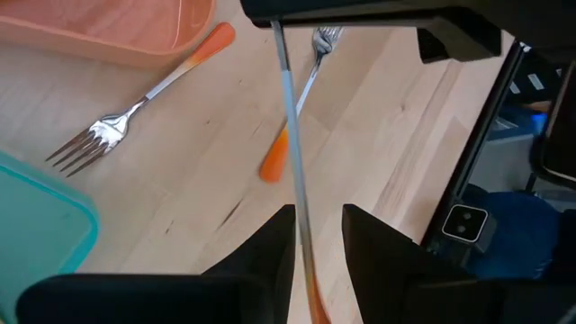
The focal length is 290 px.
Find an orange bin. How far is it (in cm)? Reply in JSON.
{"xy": [137, 32], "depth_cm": 22.1}
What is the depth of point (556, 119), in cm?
10.7
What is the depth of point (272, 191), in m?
0.276
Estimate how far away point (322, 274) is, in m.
0.302
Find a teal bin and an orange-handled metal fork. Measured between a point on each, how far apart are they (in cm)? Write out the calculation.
Teal bin: at (49, 214), depth ≈ 20.3 cm
Orange-handled metal fork: at (99, 139), depth ≈ 21.3 cm
Offset across the image ≈ 6.1 cm
Depth offset = 21.3 - 20.3 = 1.0 cm
Straight-line distance = √(offset across the image² + depth offset²) = √(6.1² + 1.0²) = 6.2 cm
